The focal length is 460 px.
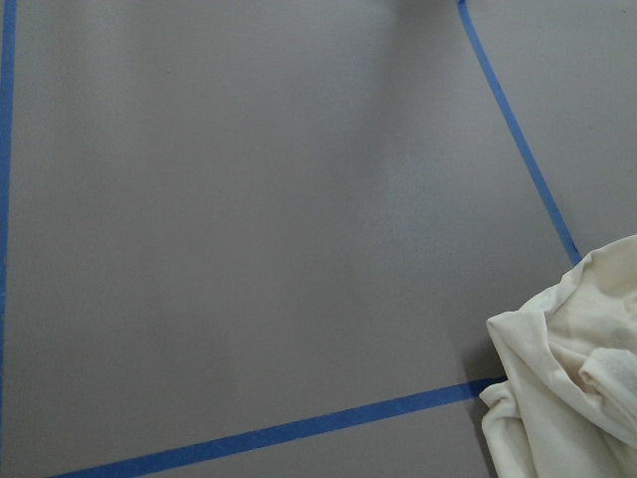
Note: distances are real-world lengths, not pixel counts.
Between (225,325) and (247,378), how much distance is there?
0.04 meters

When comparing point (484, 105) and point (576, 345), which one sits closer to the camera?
point (576, 345)

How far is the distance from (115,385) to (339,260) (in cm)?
16.1

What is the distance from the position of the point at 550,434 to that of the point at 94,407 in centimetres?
26.8

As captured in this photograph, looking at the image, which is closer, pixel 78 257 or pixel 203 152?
pixel 78 257

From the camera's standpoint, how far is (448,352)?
30.8 centimetres

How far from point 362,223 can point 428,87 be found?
0.487 feet

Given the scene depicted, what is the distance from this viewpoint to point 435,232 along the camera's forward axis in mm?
343

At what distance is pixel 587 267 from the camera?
0.33 meters

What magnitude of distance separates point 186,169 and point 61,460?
0.20 meters

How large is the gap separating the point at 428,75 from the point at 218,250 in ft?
0.79

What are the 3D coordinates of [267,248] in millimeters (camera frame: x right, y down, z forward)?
(-36, 5, 321)

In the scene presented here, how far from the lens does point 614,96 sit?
1.389 ft

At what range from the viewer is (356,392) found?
0.950ft

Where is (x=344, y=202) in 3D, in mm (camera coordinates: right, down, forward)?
(19, -29, 344)

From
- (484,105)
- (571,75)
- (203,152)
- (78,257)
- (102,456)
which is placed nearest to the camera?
(102,456)

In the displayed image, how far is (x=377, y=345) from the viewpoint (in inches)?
11.95

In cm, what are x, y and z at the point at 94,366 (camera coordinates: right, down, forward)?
(-13.5, 7.5, 27.7)

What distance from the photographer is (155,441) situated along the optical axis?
0.870ft

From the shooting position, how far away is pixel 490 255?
34.1 centimetres

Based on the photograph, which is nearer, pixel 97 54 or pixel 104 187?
pixel 104 187

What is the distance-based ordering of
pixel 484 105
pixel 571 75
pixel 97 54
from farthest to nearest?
pixel 571 75 → pixel 484 105 → pixel 97 54

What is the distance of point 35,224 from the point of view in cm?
30.8
